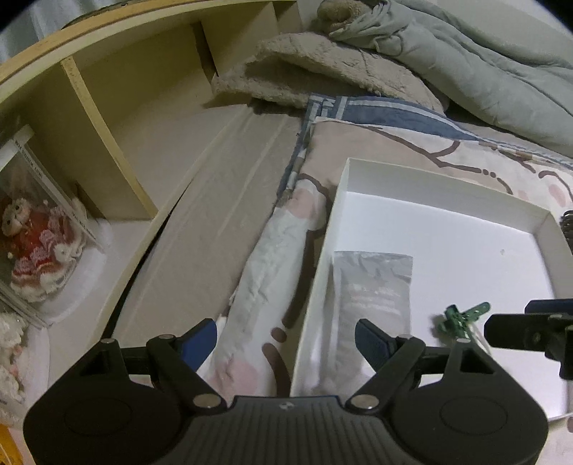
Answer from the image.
How far are point (x=206, y=306) and point (x=442, y=249) from each other in inches? -> 10.4 inches.
Tell me if point (x=183, y=353) is nearer to the camera than 3 inches. Write 1 for yes and 0 for no. -> 0
How far is point (x=425, y=177) from where the picture was taken in inches? -> 11.1 inches.
